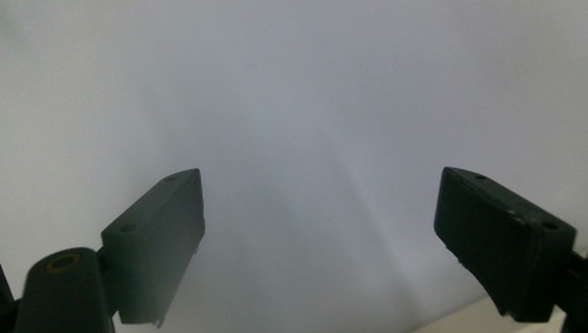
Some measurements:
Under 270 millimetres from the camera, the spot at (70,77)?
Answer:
yep
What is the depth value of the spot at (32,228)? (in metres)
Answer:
0.207 metres
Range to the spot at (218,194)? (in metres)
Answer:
0.199 metres
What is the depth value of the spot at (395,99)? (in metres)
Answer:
0.194 metres
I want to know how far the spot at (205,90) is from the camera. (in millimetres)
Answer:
200 millimetres
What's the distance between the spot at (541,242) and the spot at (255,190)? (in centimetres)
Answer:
15.5 centimetres
